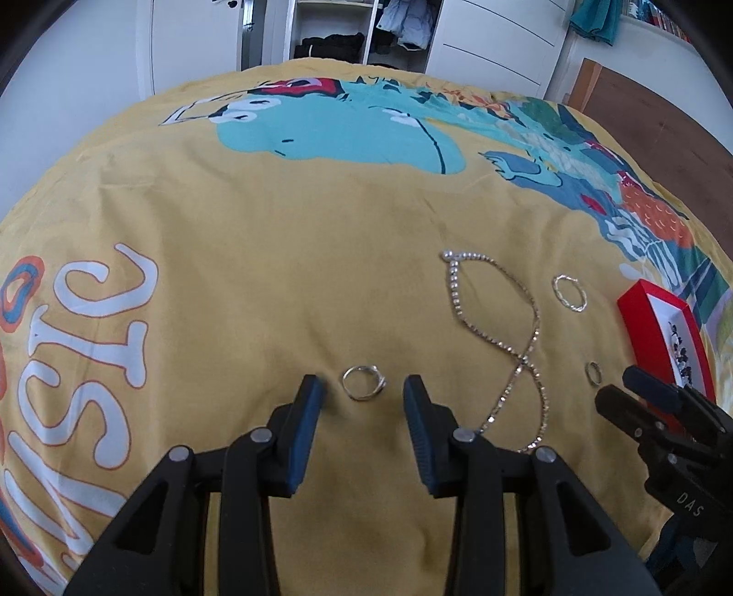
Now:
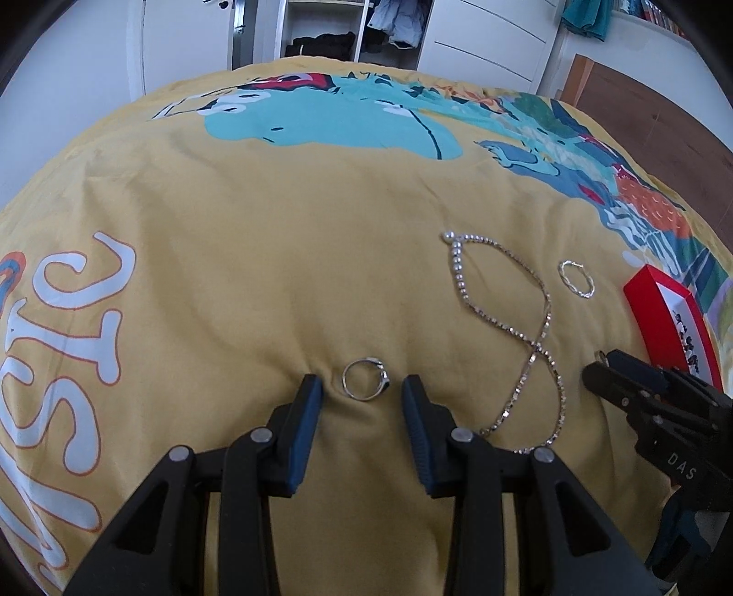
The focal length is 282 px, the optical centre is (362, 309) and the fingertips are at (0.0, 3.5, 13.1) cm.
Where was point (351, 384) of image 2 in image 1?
[350, 386]
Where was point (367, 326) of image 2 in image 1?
[367, 335]
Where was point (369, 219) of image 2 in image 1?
[372, 237]
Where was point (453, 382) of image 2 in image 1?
[444, 389]
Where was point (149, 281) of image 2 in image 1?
[171, 295]
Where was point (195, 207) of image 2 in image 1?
[212, 222]
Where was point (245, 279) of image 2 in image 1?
[257, 293]
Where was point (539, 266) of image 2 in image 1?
[532, 281]
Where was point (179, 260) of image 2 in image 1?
[198, 274]
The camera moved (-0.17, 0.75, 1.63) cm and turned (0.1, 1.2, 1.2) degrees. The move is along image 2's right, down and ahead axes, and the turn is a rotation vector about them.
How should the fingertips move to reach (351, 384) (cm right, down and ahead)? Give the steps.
Match in image 1: (350, 386)
Lens distortion: small
Corrected for the turn = (350, 386) rotated by (-0.1, -1.2, -1.2) degrees = (346, 387)
Parallax in x = 346 − 351 = -5 px, too small to triangulate
Depth ≈ 10.6 cm
Right of the camera = (x − centre x) × depth ÷ focal length = (351 − 362) × 10.6 ÷ 282 = -0.4 cm
Down from the camera = (y − centre y) × depth ÷ focal length = (384 − 309) × 10.6 ÷ 282 = 2.8 cm
From the fingertips = (right, down, depth) − fingertips = (-0.4, 2.8, 10.6) − (0.0, 3.5, 13.1) = (-0.4, -0.7, -2.5) cm
Would closing now pinch that exact spot? maybe
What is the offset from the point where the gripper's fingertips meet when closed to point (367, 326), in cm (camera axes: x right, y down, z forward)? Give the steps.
Match in image 1: (367, 335)
Lens distortion: too large to triangulate
Depth ≈ 12.2 cm
Right of the camera = (x − centre x) × depth ÷ focal length = (367 − 362) × 12.2 ÷ 282 = 0.2 cm
Down from the camera = (y − centre y) × depth ÷ focal length = (326 − 309) × 12.2 ÷ 282 = 0.7 cm
From the fingertips = (right, down, depth) − fingertips = (0.2, 0.7, 12.2) − (0.0, 3.5, 13.1) = (0.2, -2.8, -0.9) cm
Would closing now pinch that exact spot? no
